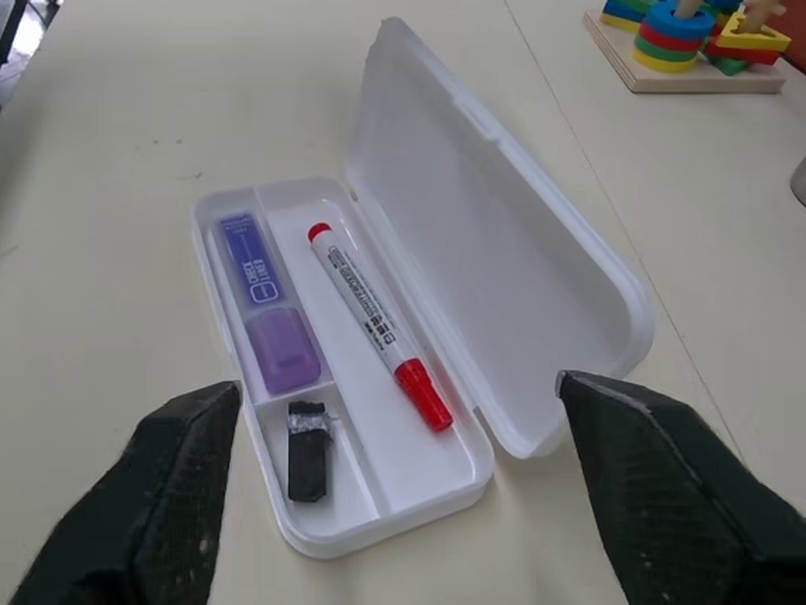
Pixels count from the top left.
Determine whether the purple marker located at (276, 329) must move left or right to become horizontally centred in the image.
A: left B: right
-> B
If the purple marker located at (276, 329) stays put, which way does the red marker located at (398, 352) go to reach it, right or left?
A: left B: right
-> A
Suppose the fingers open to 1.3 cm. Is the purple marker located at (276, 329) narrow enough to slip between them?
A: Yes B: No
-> B
